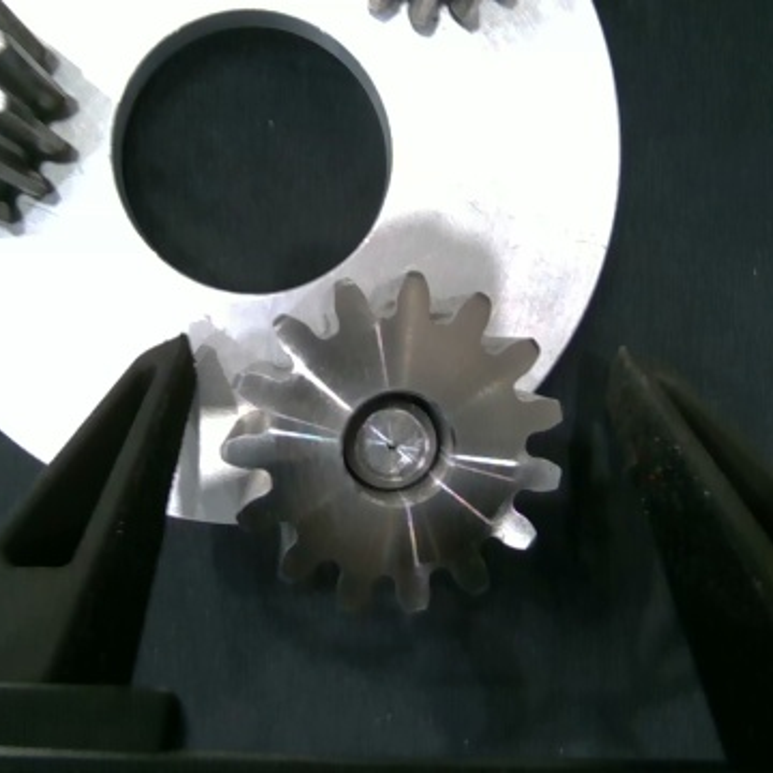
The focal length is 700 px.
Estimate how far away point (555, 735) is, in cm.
14.7
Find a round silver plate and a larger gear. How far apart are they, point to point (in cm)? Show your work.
Round silver plate: at (39, 308), depth ≈ 12.4 cm
Larger gear: at (394, 421), depth ≈ 10.7 cm
Gap in the image plane ≈ 6.5 cm
Depth gap = 12.4 − 10.7 = 1.7 cm
Total distance = √(gap in the image plane² + depth gap²) = √(6.5² + 1.7²) = 6.7 cm
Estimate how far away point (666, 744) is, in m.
0.150
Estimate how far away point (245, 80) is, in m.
0.130
